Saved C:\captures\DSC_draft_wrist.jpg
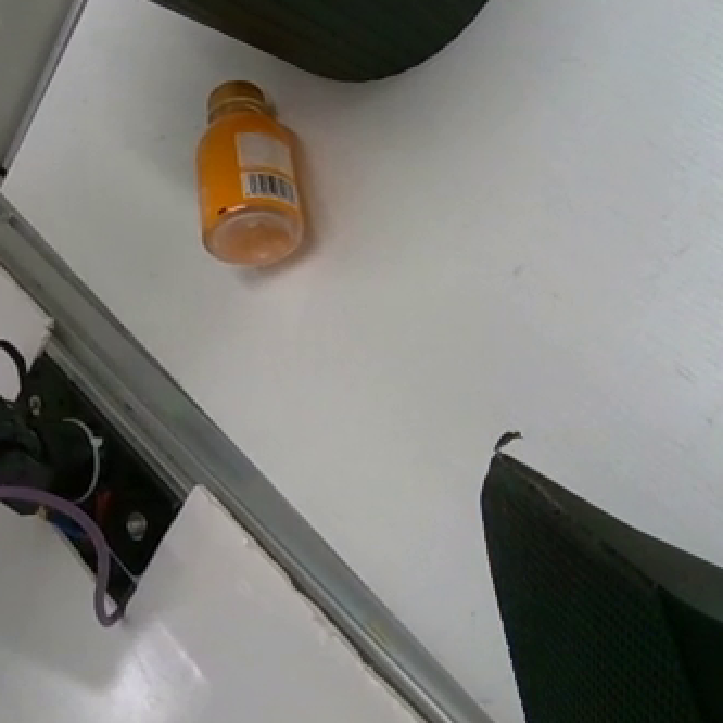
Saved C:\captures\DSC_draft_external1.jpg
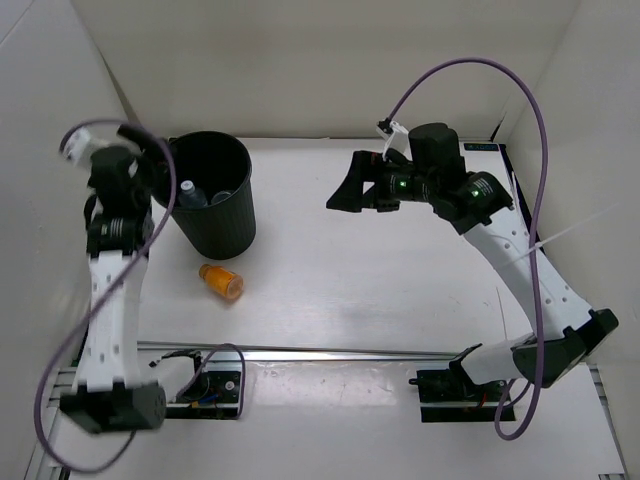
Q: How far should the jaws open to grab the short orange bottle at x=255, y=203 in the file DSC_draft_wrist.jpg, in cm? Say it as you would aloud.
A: Six centimetres.
